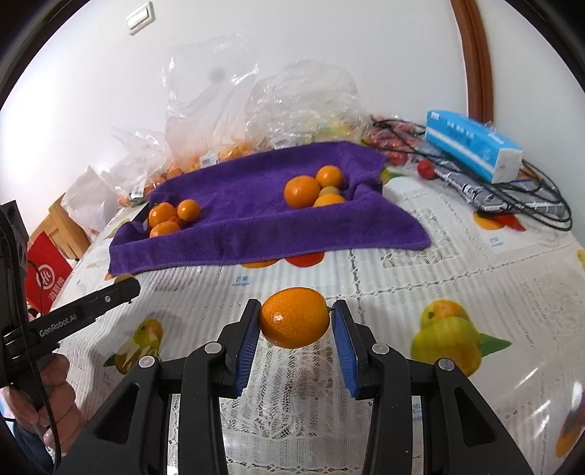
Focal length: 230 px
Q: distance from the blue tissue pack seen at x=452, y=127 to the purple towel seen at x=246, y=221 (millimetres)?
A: 316 millimeters
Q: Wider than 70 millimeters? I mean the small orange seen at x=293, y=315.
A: no
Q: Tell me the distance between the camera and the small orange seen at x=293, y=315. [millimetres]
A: 99 millimeters
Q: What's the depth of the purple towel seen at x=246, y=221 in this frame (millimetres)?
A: 193 millimeters
